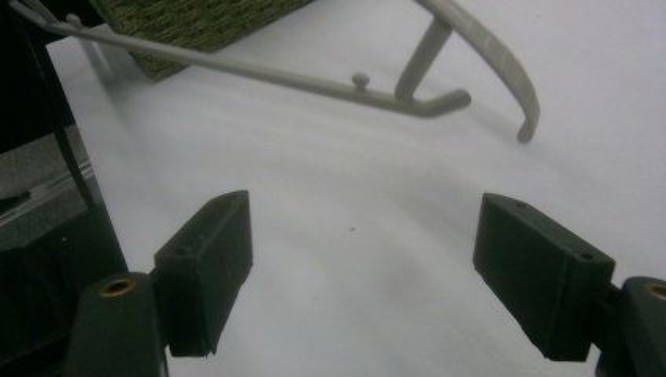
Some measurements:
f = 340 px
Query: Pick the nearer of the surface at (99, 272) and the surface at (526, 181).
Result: That would be the surface at (526, 181).
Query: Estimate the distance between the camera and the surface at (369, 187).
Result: It's 23.3 cm away.
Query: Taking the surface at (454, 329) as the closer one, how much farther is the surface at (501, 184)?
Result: About 4.7 cm further away.
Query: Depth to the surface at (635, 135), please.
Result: It's about 22.7 cm away.
